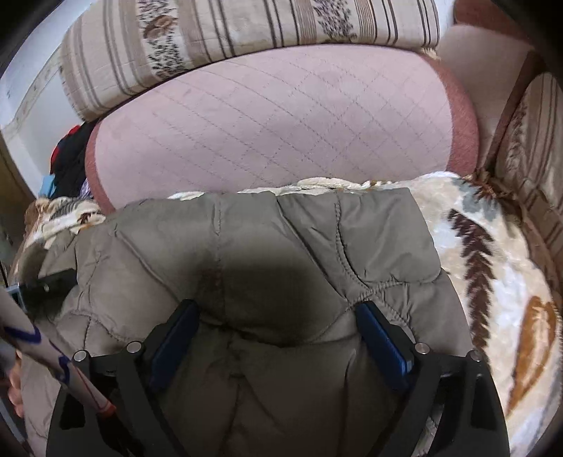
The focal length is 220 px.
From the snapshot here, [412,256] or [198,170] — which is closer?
[412,256]

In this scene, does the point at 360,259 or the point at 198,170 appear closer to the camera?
the point at 360,259

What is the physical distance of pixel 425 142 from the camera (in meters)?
0.24

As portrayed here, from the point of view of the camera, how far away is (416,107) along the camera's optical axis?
21.5cm

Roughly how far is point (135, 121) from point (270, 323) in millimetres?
371

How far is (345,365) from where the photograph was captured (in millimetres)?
92

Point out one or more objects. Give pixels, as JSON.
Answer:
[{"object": "leaf-print blanket", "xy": [493, 266]}]

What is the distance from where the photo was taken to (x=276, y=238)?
12.3 cm

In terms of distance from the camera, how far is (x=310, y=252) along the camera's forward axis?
4.83 inches

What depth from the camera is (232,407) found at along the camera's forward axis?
0.08 meters

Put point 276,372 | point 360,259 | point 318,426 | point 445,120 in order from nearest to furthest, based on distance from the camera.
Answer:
point 318,426 < point 276,372 < point 360,259 < point 445,120

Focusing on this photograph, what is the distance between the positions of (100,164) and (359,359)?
47.9 centimetres

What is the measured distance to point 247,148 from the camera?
276mm

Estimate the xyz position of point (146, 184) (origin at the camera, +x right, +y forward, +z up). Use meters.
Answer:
(-0.227, 0.316, 0.101)

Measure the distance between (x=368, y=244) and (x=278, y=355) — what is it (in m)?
0.08

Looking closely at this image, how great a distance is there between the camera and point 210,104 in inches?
9.71

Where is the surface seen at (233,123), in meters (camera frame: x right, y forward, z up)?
(-0.060, 0.255, 0.160)

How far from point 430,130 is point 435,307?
0.27 metres
